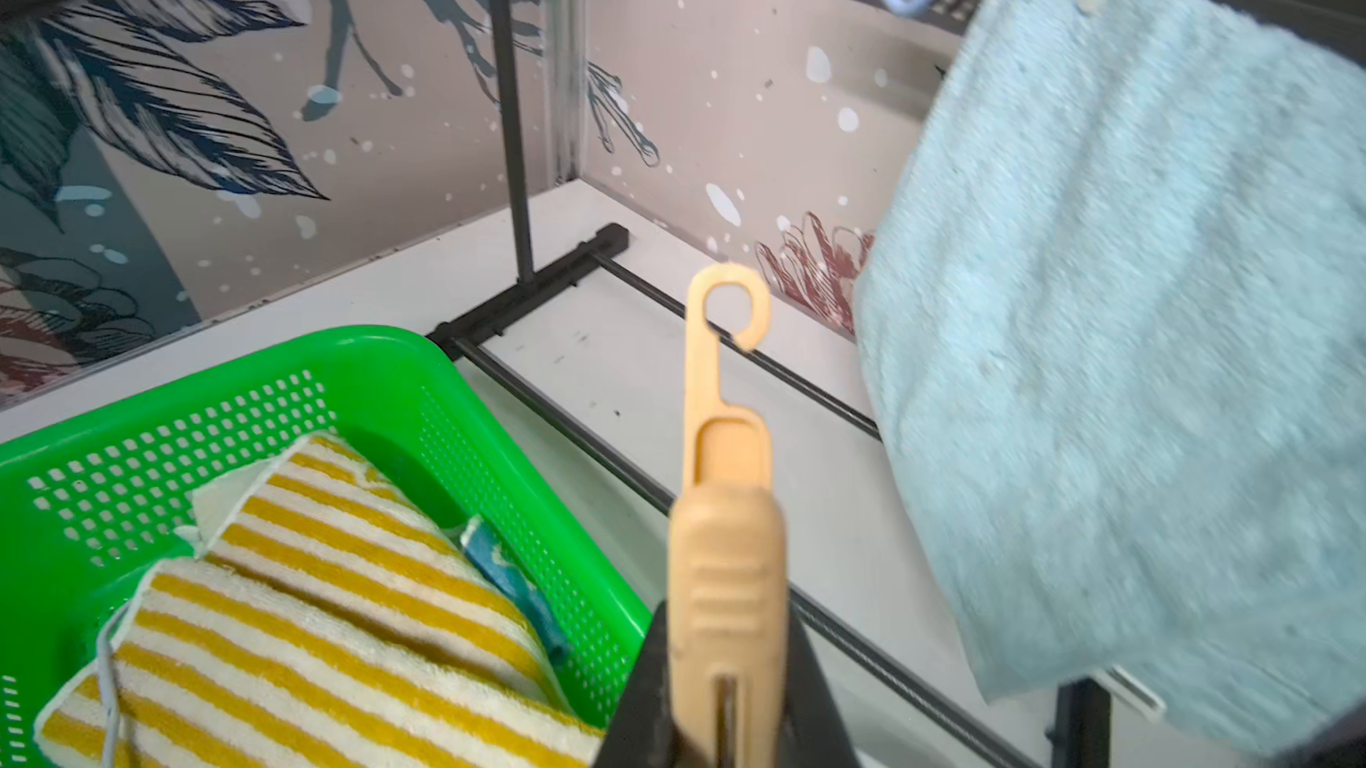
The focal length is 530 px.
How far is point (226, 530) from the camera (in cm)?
30.0
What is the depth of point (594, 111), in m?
0.759
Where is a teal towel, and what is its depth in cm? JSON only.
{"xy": [1170, 308], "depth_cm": 23.3}
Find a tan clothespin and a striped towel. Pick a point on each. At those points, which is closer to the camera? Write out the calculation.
Tan clothespin: at (704, 528), depth ≈ 6.3 cm
Striped towel: at (327, 665), depth ≈ 25.4 cm
Comparison: 6.3 < 25.4
Answer: tan clothespin
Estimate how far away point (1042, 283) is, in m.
0.290
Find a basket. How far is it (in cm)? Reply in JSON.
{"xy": [112, 508], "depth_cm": 30.7}
